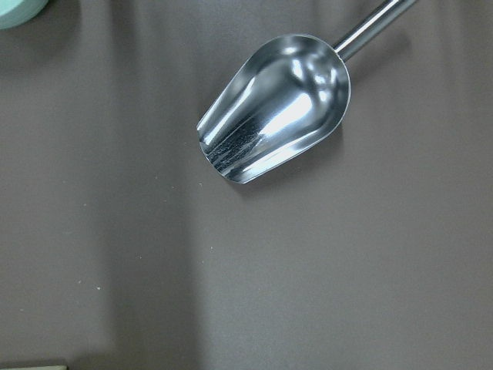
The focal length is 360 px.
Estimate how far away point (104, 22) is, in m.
0.349
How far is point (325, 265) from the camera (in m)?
0.351
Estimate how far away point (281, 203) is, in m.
0.351
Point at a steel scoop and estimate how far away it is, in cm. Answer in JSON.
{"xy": [273, 106], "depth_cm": 32.7}
